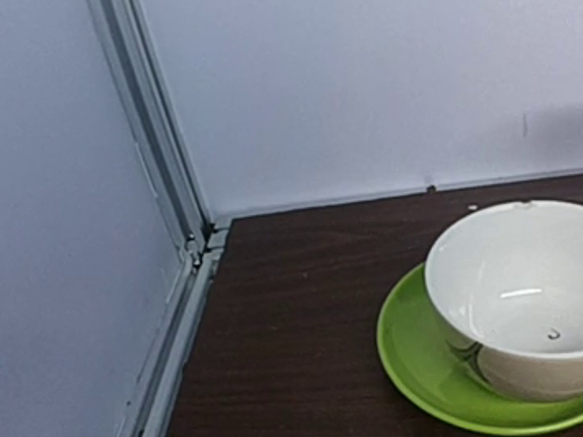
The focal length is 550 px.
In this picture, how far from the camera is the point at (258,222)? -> The point at (258,222) sits about 47.2 centimetres away.
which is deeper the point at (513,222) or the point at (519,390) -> Looks like the point at (513,222).
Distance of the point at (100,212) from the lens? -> 38.7 centimetres from the camera.
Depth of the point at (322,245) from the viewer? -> 42.2 centimetres, roughly.
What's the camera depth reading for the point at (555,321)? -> About 27.6 centimetres.
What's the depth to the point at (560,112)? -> Estimated at 43.5 centimetres.
